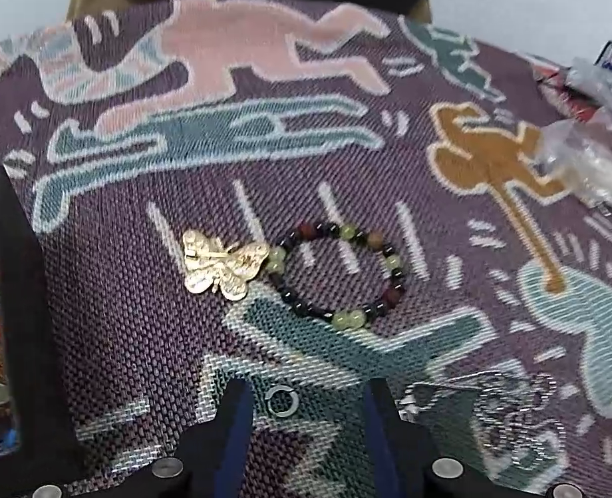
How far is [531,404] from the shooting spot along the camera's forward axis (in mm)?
173

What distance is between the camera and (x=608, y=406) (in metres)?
0.179

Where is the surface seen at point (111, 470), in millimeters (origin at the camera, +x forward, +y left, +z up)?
(125, 74, -82)

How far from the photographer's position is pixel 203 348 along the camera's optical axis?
0.163 meters

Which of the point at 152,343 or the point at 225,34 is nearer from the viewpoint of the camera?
the point at 152,343

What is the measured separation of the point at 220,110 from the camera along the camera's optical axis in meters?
0.262

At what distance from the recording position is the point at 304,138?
0.257 m

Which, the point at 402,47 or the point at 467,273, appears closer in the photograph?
the point at 467,273

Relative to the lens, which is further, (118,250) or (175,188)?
(175,188)

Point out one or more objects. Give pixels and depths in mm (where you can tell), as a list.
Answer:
- small silver ring [283, 401]
- beaded bracelet [341, 274]
- black box [25, 327]: 113 mm
- gold butterfly brooch [226, 264]: 186 mm

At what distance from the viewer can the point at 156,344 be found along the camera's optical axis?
16.0 centimetres

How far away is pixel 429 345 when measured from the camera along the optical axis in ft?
0.605

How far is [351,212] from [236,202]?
0.207 feet

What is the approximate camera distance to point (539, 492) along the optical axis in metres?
0.145

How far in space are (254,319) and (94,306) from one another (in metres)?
0.073

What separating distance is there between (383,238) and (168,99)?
0.175 m

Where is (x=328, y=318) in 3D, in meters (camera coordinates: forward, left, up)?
(0.180, -0.010, -0.031)

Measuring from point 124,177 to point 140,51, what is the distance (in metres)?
0.147
